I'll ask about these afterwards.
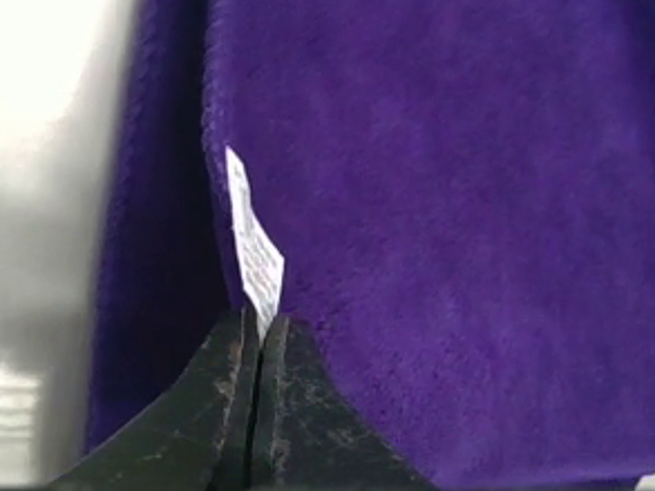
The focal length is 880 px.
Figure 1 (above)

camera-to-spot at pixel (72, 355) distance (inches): 6.6
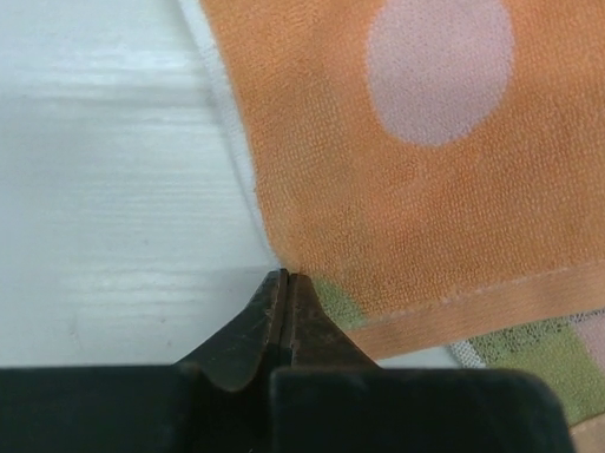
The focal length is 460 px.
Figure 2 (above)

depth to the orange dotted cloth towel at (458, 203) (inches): 5.3
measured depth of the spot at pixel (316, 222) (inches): 5.4
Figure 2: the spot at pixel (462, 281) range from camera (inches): 5.4
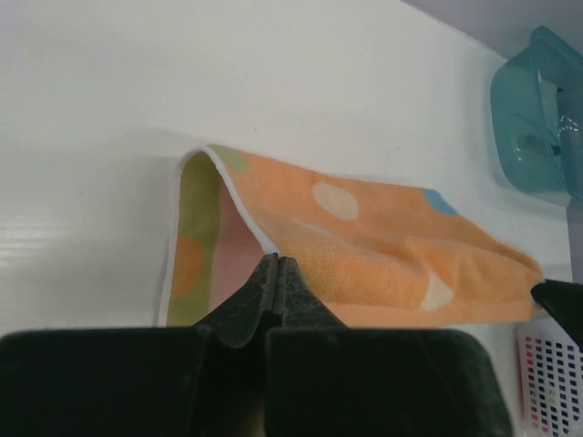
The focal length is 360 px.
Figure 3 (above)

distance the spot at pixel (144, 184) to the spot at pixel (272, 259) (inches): 6.6
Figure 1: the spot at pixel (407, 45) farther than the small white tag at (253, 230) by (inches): 1.8
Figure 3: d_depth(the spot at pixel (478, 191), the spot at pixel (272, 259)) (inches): 14.3
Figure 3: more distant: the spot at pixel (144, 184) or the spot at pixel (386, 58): spot at pixel (386, 58)
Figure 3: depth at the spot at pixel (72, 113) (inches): 9.4
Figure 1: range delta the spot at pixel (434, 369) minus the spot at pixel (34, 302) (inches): 2.6
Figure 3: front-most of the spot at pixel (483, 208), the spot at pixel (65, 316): spot at pixel (65, 316)
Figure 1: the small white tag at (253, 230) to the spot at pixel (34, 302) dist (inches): 1.7
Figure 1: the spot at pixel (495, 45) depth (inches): 9.5
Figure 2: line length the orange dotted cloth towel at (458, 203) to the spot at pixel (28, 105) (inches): 5.2
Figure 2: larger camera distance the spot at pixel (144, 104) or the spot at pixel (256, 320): spot at pixel (144, 104)
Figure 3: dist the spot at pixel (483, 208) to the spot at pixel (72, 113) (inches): 19.5
